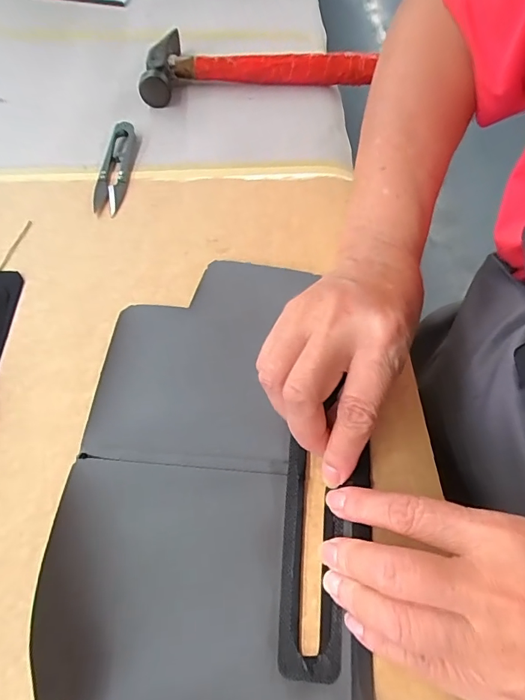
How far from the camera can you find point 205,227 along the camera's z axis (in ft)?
1.10

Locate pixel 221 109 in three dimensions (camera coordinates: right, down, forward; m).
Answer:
(-0.039, -0.229, 0.416)

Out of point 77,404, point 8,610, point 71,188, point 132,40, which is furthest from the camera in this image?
point 132,40

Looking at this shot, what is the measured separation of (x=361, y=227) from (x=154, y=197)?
6.87 inches

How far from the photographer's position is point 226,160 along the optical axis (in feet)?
1.23

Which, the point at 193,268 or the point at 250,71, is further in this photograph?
the point at 250,71

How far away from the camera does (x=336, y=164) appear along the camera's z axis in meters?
0.38

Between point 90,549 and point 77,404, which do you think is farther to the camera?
point 77,404

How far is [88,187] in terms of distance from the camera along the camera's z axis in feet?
1.16

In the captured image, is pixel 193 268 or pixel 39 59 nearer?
pixel 193 268

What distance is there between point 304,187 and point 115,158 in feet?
0.53

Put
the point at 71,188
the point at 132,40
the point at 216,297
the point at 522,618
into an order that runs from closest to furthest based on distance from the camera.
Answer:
the point at 522,618
the point at 216,297
the point at 71,188
the point at 132,40

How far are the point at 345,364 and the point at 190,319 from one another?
119 millimetres

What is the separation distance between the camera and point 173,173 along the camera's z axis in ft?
1.20

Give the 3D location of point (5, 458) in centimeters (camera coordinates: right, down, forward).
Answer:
(-14.7, 6.2, 24.9)

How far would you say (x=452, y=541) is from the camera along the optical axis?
18.9 centimetres

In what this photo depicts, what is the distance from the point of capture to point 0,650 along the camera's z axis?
0.676 feet

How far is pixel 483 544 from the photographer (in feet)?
0.59

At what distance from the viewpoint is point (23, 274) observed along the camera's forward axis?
312mm

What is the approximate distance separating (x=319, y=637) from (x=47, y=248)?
30.8cm

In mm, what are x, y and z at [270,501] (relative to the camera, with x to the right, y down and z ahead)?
(4, 83, 240)

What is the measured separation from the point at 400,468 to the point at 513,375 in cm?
9.1

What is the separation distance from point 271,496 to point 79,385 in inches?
5.39
